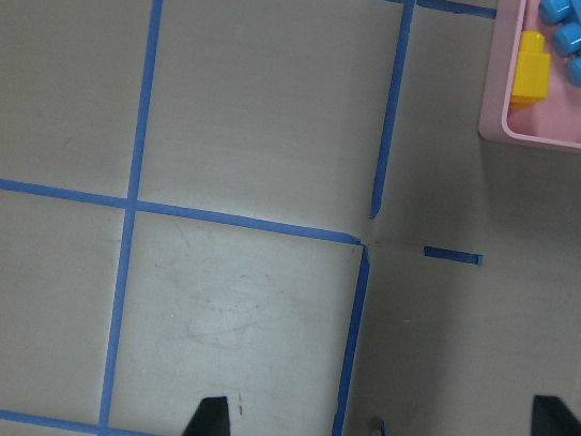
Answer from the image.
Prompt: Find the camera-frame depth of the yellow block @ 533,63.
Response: Looks like 42 centimetres.

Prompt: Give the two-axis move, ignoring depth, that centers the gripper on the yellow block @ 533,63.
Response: Correction is 15 centimetres right and 16 centimetres up.

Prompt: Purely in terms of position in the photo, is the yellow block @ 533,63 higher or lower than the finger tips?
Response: In the photo, the yellow block @ 533,63 appears higher than the finger tips.

